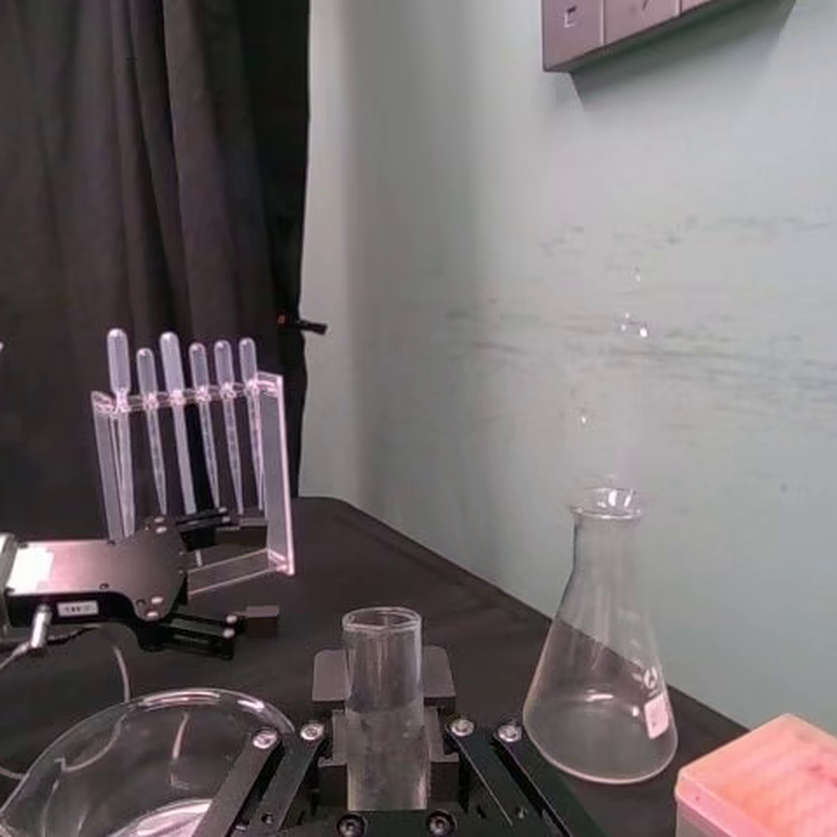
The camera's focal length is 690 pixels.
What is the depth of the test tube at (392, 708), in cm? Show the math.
True span ≈ 1.7 cm
Edges: (345, 710), (425, 707)
Apparent span = √((425 − 345)² + (710 − 707)²) = 80 px
Depth = focal length × true span / apparent span = 690 × 1.7 / 80 = 14.7 cm
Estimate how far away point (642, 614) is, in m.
0.367
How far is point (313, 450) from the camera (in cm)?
155.9
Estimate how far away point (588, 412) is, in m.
0.814
